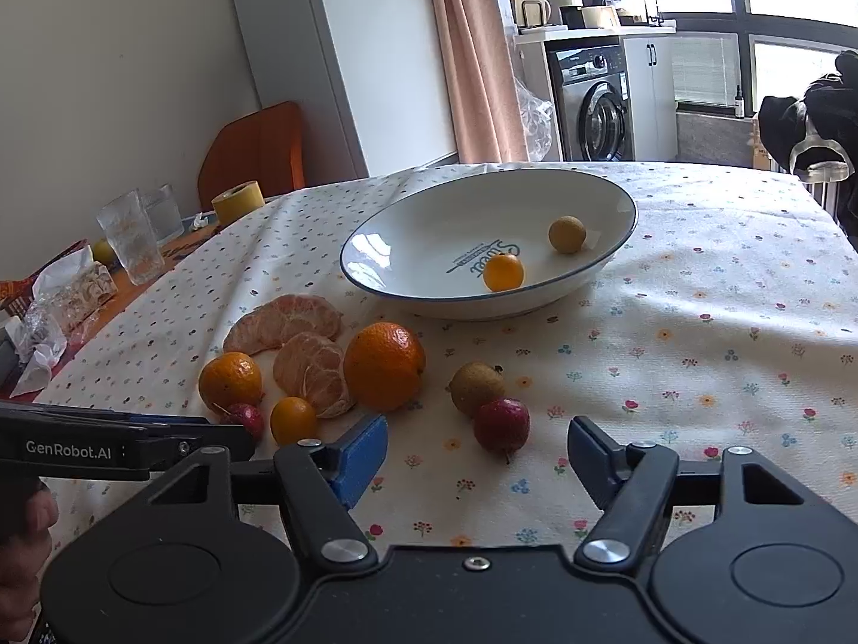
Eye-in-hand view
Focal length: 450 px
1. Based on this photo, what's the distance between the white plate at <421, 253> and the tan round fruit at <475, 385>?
~17.6 cm
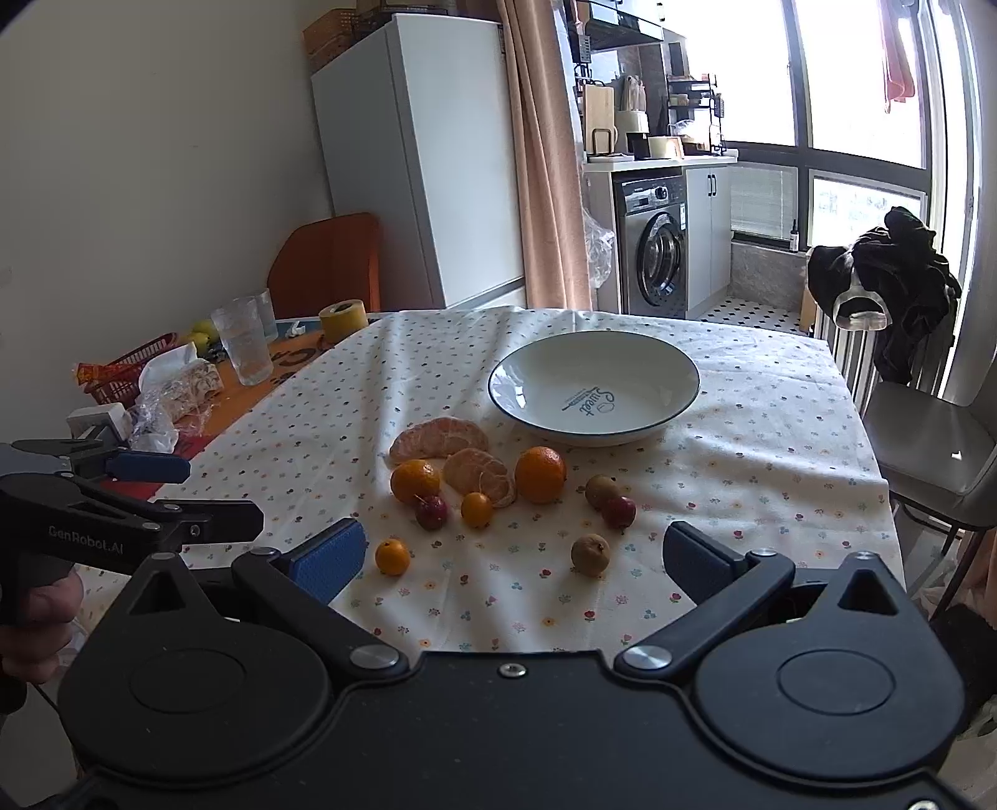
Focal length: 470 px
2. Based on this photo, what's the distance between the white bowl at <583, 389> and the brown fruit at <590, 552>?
~23.4 cm
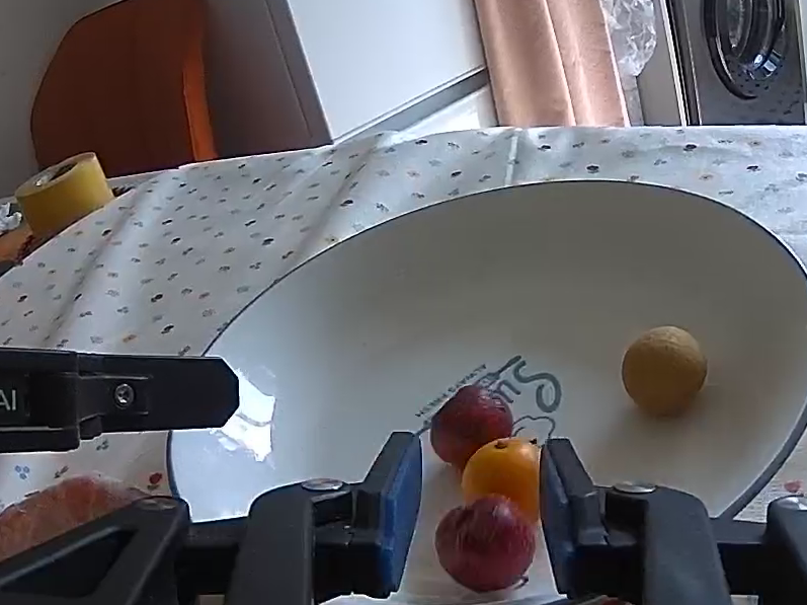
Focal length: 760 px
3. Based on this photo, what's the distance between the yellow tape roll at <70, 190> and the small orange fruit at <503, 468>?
~51.5 cm
